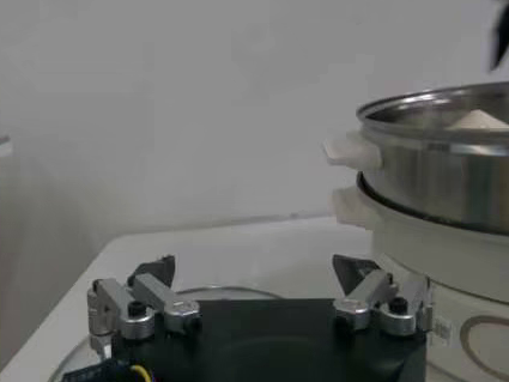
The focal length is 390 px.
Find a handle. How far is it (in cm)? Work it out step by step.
Pixel: (352, 151)
Edges: (327, 157), (377, 147)
Size in pixels = √((377 - 327)² + (157 - 147)²) = 51 px
True size ≈ 4.4 cm
Depth = focal length · true size / size in pixels = 390 · 4.4 / 51 = 33.6 cm
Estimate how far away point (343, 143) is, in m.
0.373
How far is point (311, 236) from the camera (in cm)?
63.9
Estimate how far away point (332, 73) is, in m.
0.649
